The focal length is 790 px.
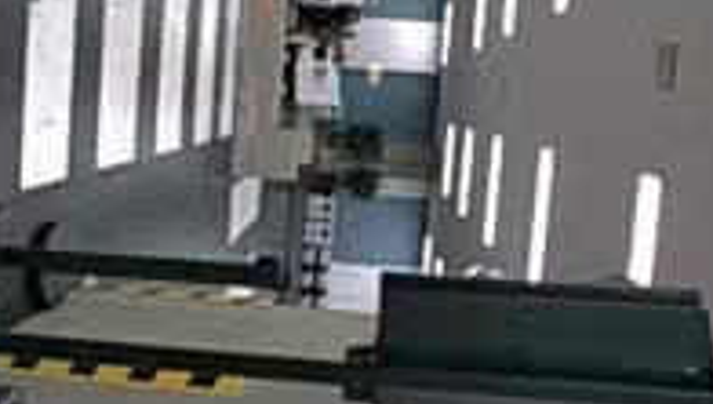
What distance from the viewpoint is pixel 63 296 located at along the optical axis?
2898 millimetres

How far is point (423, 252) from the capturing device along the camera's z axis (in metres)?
10.078

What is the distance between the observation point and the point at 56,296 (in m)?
2.817

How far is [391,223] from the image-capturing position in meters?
9.990

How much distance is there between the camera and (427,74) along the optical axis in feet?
34.131
